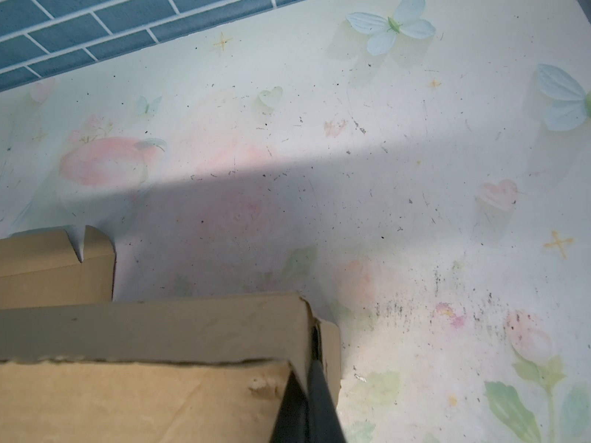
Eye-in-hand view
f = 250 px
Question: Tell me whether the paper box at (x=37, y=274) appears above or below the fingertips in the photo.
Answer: Above

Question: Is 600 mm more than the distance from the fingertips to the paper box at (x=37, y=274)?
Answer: Yes

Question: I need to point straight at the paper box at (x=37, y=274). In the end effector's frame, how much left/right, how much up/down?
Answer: 356 mm left; 111 mm down

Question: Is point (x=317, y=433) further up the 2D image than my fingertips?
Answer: No

